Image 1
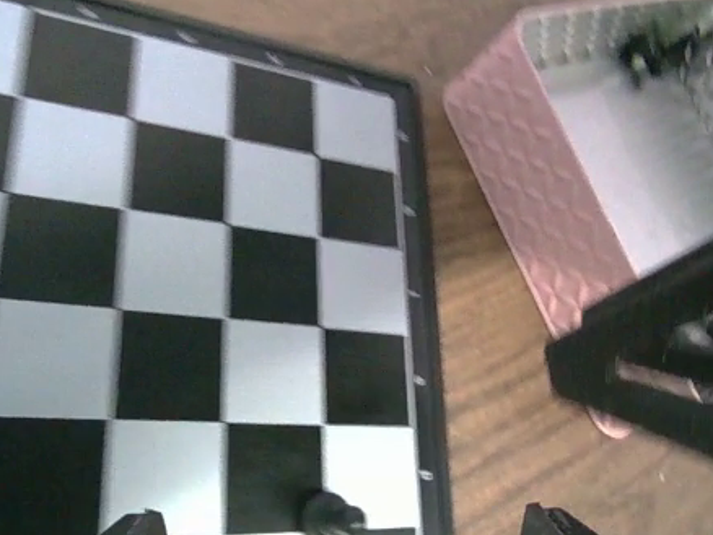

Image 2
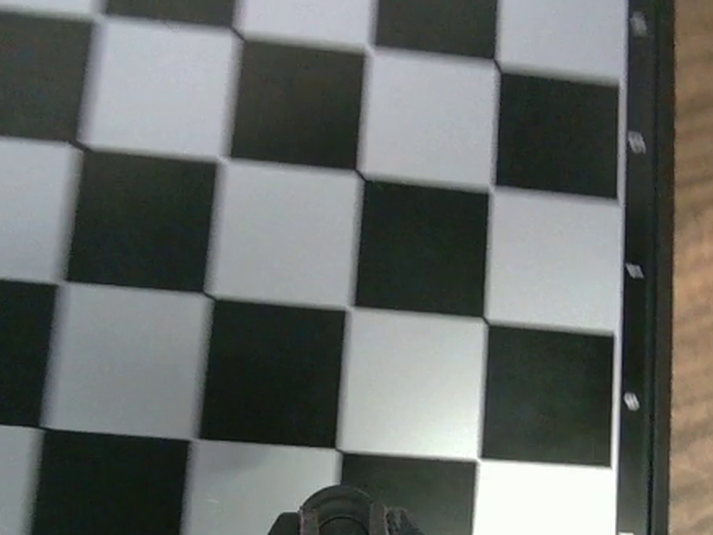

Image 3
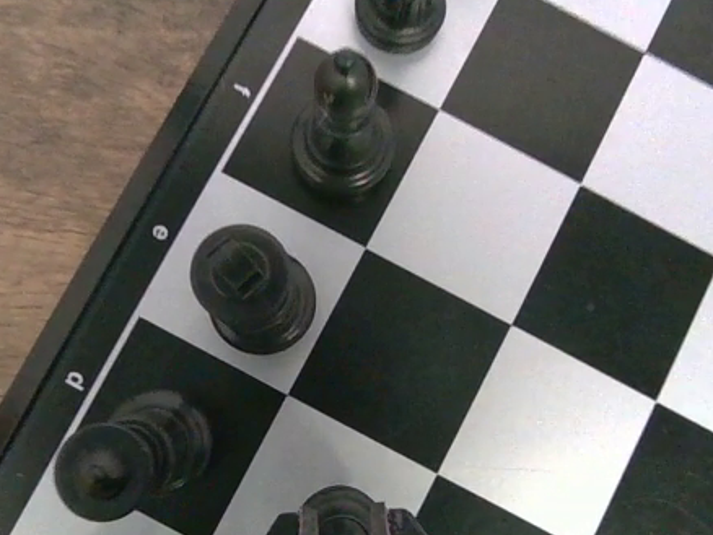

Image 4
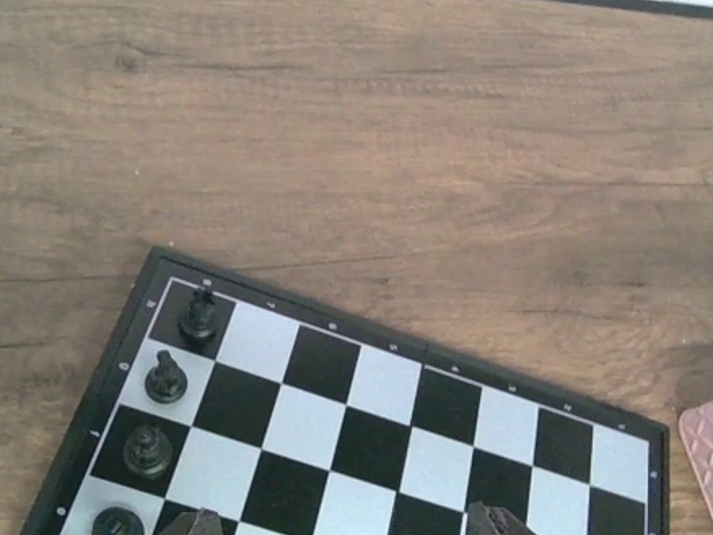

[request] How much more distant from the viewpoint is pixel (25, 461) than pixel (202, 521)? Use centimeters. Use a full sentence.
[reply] The distance from the camera to pixel (25, 461) exceeds that to pixel (202, 521) by 17.4 cm.
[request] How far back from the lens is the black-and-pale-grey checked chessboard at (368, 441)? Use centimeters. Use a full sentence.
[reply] The distance between the lens and the black-and-pale-grey checked chessboard at (368, 441) is 28.7 cm.
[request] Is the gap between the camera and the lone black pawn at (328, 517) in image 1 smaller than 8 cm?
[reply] no
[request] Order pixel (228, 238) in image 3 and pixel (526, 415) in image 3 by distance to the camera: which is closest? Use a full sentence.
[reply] Looking at pixel (228, 238) in image 3 and pixel (526, 415) in image 3, what sits nearer the lens is pixel (228, 238) in image 3.
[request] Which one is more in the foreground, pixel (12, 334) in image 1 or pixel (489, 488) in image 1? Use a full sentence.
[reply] Between pixel (12, 334) in image 1 and pixel (489, 488) in image 1, the one that comes first in depth is pixel (12, 334) in image 1.
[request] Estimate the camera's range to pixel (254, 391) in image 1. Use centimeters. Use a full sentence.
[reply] The distance from the camera to pixel (254, 391) in image 1 comes out to 19.0 cm.
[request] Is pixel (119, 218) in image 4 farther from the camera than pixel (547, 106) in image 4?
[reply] no
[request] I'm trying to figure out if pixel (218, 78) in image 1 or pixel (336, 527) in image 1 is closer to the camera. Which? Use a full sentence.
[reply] Of pixel (218, 78) in image 1 and pixel (336, 527) in image 1, nearest the camera position is pixel (336, 527) in image 1.
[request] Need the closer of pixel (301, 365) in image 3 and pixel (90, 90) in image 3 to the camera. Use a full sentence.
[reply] When pixel (301, 365) in image 3 and pixel (90, 90) in image 3 are compared by distance to the camera, the closer is pixel (301, 365) in image 3.
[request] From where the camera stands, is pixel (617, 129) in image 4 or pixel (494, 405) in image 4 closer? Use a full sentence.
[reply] Of pixel (617, 129) in image 4 and pixel (494, 405) in image 4, the lower depth value goes to pixel (494, 405) in image 4.
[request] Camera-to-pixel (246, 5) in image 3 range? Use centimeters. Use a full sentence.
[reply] The z-distance from the camera to pixel (246, 5) in image 3 is 13.1 cm.
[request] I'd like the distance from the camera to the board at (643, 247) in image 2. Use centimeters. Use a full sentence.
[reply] The board at (643, 247) in image 2 lies at roughly 15.6 cm from the camera.
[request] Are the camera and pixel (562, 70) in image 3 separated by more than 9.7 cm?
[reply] yes
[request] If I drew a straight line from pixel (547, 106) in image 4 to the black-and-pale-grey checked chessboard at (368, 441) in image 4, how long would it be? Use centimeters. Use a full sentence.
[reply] Taking depth into account, pixel (547, 106) in image 4 and the black-and-pale-grey checked chessboard at (368, 441) in image 4 are 28.4 cm apart.
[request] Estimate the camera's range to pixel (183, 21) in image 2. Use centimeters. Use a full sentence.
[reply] Relative to the camera, pixel (183, 21) in image 2 sits at a depth of 15.4 cm.
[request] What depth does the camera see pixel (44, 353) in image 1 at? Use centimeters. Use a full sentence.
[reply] Pixel (44, 353) in image 1 is at a depth of 16.9 cm.
